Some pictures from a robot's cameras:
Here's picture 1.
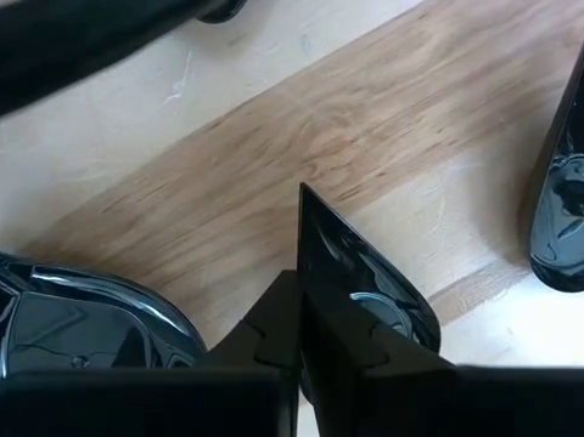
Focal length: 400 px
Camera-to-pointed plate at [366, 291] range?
Relative to the camera, the pointed plate at [366, 291] sits at a depth of 4.9in.
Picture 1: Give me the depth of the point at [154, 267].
The point at [154, 267] has a depth from the camera of 4.8in.
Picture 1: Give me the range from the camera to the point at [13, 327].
Seen from the camera, the point at [13, 327] lies at a depth of 3.9in.
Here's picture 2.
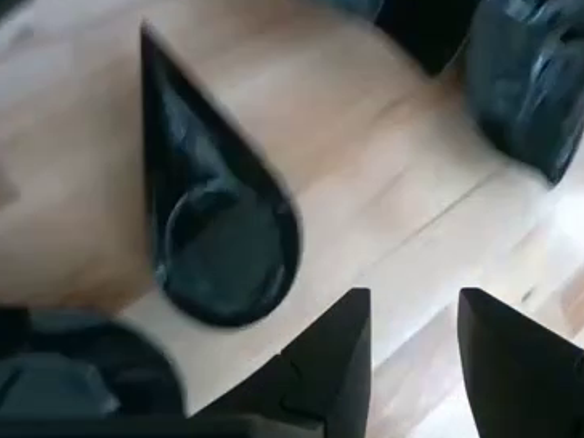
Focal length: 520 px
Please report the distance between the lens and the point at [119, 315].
The distance from the camera to the point at [119, 315] comes out to 6.8in.
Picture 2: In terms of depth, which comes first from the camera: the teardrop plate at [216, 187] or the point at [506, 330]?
Looking at the teardrop plate at [216, 187] and the point at [506, 330], what sits nearer the lens is the point at [506, 330].
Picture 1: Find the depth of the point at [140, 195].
In camera coordinates, the point at [140, 195] has a depth of 4.5in.
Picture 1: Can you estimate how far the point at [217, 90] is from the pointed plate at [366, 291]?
A straight line from the pointed plate at [366, 291] to the point at [217, 90] would be 2.9in long.
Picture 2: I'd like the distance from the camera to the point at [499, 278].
The point at [499, 278] sits 9.9in from the camera.
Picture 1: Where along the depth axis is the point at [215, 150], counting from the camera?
The point at [215, 150] lies at roughly 4.6in from the camera.
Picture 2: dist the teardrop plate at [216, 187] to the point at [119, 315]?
The point at [119, 315] lies at a distance from the teardrop plate at [216, 187] of about 2.0in.
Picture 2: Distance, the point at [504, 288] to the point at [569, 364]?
The estimated distance from the point at [569, 364] to the point at [504, 288] is 8.0in.
